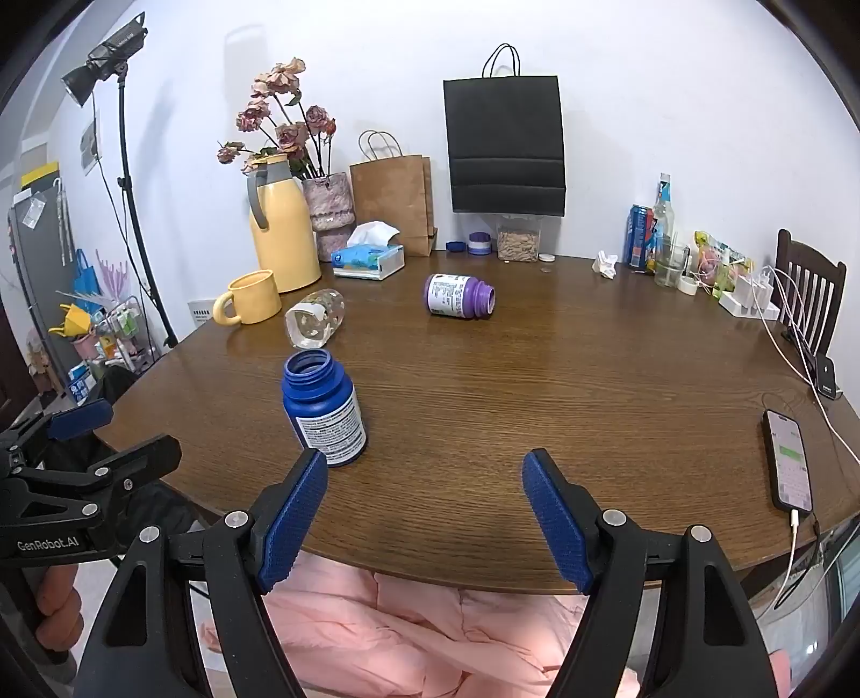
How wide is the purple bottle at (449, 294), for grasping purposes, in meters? 0.061m
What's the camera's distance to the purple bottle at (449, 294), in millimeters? 470mm
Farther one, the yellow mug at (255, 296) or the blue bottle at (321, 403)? The yellow mug
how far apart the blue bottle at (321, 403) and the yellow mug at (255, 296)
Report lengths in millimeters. 399mm
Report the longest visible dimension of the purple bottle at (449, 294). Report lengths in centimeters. 10.4cm
